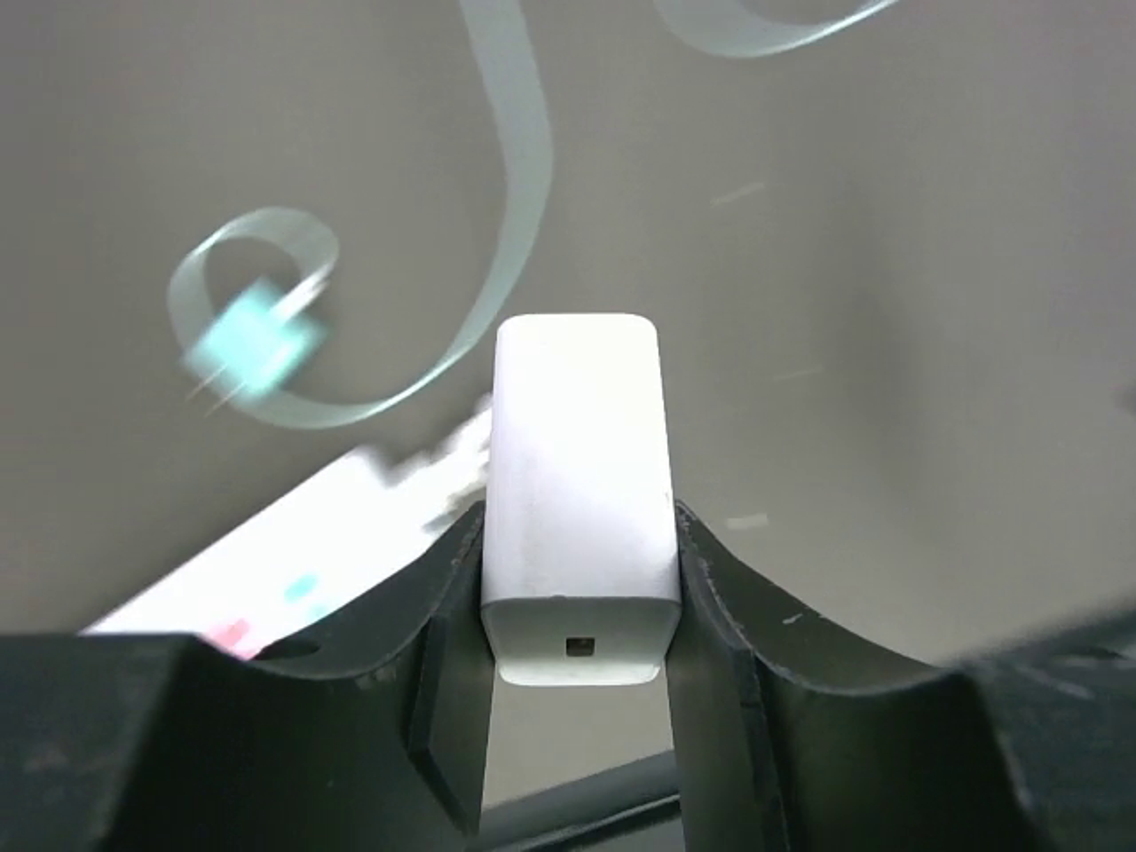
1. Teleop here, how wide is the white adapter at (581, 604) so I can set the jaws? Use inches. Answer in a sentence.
The real width of the white adapter at (581, 604) is roughly 1.2 in.
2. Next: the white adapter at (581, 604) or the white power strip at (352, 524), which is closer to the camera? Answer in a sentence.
From the camera's viewpoint, the closer of the white adapter at (581, 604) and the white power strip at (352, 524) is the white adapter.
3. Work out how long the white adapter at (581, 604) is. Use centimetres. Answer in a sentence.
The length of the white adapter at (581, 604) is about 6.8 cm.
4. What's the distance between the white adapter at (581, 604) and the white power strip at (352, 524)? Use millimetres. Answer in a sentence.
The segment joining the white adapter at (581, 604) and the white power strip at (352, 524) has a length of 276 mm.
